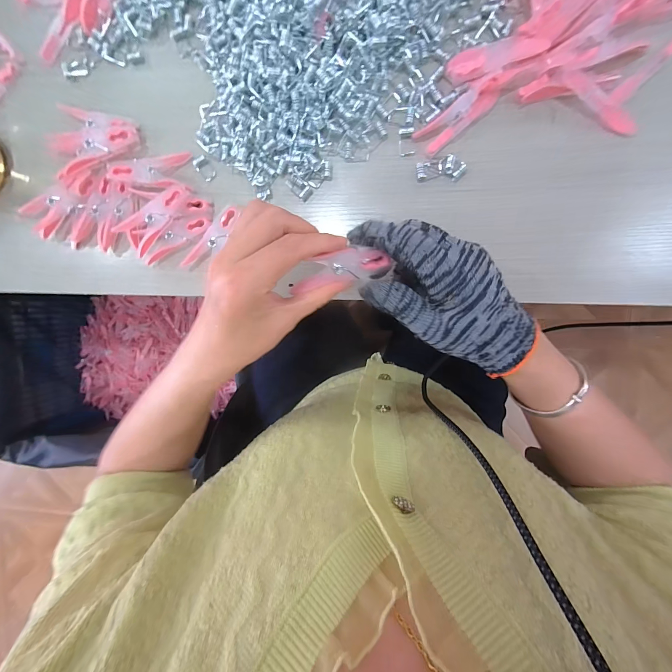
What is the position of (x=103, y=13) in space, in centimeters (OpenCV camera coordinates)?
(-22.0, -30.5, 28.2)

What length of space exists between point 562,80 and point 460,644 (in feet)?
1.271

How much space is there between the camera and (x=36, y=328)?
84.6cm

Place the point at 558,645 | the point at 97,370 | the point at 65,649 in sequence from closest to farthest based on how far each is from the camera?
the point at 558,645
the point at 65,649
the point at 97,370

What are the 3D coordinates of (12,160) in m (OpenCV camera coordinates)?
(-0.344, -0.187, 0.318)

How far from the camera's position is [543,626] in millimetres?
133

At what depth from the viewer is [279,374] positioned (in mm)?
558

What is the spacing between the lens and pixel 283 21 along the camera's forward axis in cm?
25.3

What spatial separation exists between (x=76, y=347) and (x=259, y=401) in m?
0.805

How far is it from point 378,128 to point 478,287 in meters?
0.184

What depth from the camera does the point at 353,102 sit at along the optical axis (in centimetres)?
26.7

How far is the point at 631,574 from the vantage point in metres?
0.163

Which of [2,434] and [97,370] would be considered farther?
[97,370]

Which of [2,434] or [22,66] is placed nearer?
[22,66]

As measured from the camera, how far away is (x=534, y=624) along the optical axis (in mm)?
134

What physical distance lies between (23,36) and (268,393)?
510 millimetres

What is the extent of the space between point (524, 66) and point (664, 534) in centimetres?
36.3

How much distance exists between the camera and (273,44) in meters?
0.257

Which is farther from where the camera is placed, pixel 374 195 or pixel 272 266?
pixel 374 195

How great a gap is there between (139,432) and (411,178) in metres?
0.347

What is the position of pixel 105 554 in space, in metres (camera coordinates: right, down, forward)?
(-0.157, 0.149, 0.204)

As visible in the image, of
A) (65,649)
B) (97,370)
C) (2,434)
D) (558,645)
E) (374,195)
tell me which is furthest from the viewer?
(97,370)

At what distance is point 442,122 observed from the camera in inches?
10.33
